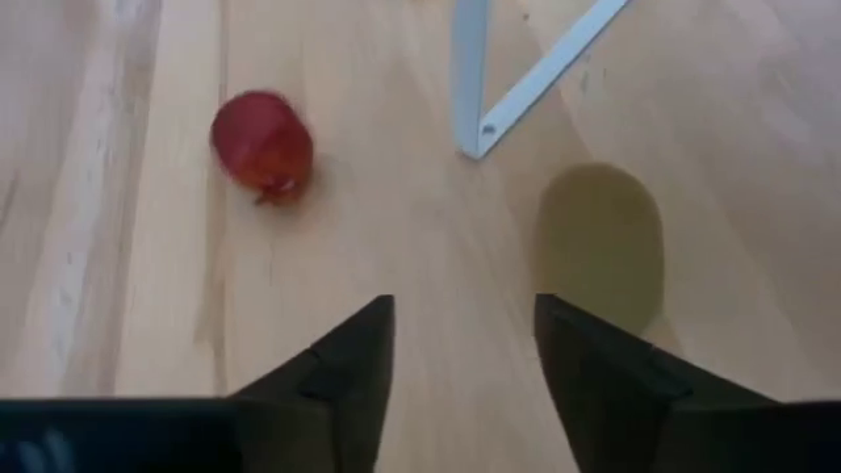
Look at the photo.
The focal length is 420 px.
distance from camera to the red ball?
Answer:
18.6 cm
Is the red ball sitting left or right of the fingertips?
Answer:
left
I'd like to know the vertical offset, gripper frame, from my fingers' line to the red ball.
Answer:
up: 3.0 cm
